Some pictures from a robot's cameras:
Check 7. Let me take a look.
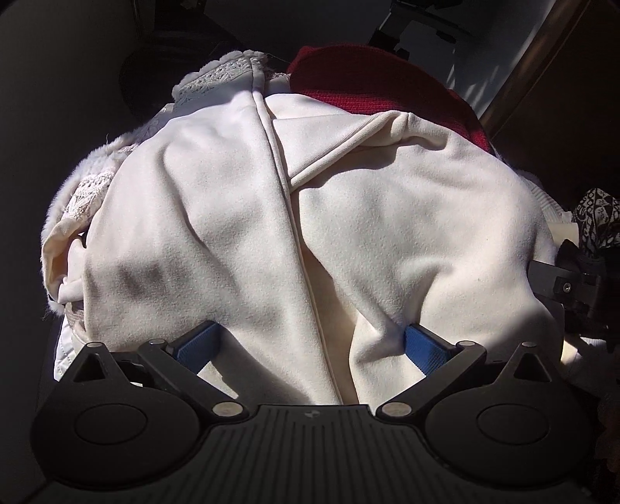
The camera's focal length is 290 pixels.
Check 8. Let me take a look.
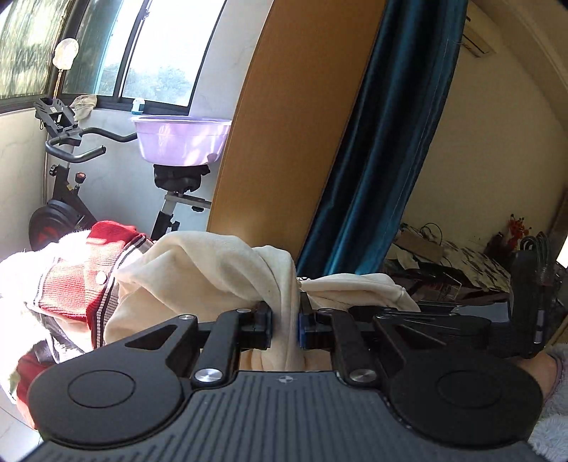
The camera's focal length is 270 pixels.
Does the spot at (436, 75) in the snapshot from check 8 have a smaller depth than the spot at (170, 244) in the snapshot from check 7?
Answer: No
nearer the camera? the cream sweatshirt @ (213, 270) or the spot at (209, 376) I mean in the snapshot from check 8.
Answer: The spot at (209, 376)
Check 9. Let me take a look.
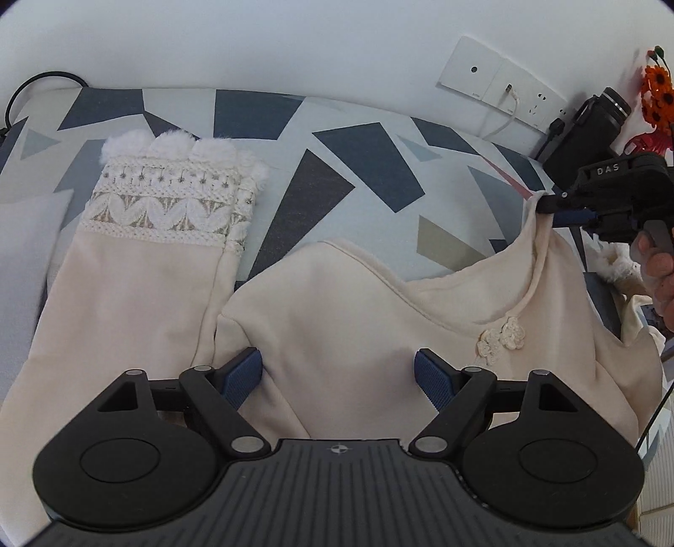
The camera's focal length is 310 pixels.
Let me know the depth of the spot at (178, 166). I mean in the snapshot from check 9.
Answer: Approximately 18.1 centimetres
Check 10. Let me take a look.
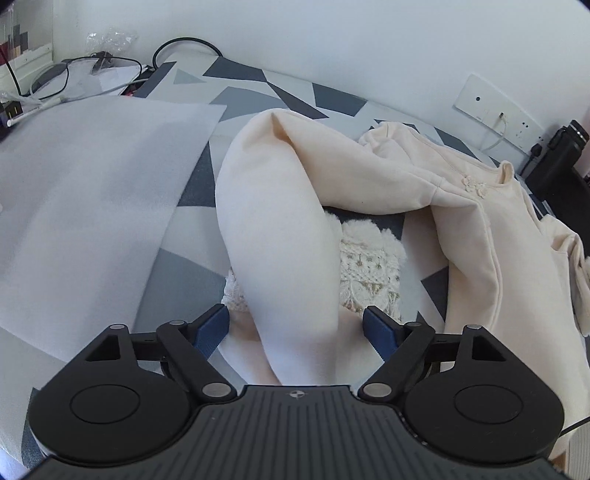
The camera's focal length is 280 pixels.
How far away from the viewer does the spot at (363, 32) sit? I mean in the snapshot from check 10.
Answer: Approximately 35.9 centimetres
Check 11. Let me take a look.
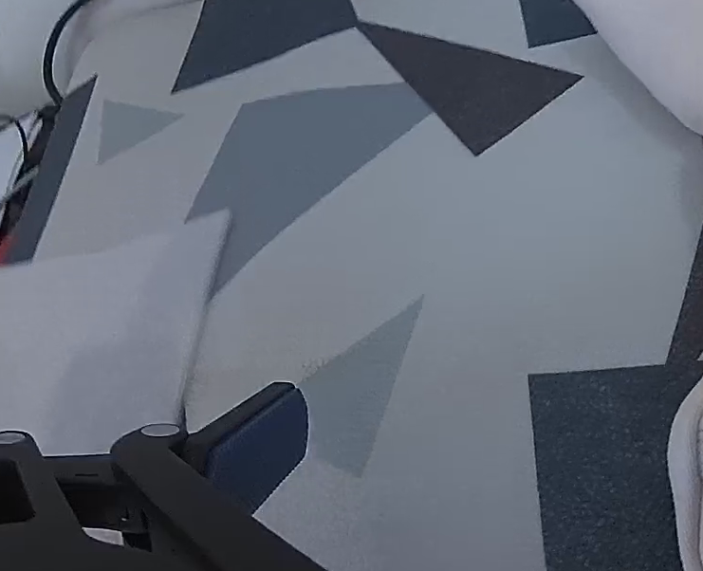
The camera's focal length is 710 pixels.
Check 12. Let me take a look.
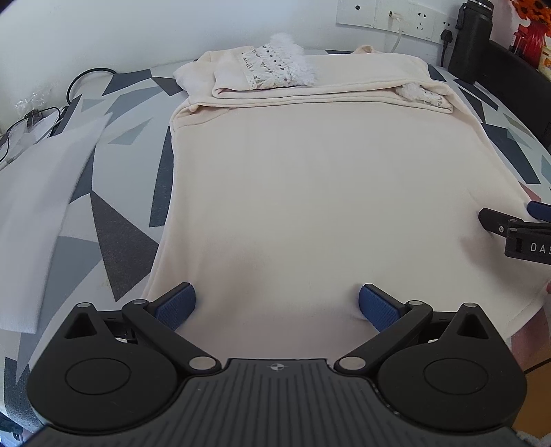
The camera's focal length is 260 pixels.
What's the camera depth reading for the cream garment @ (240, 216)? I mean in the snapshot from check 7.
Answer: Approximately 14.4 centimetres
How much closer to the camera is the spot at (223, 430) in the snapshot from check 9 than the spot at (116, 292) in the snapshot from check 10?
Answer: 8.6 centimetres
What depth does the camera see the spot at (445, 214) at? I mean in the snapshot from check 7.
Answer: Approximately 13.6 centimetres
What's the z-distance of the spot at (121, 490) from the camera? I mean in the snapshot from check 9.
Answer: Approximately 3.7 centimetres
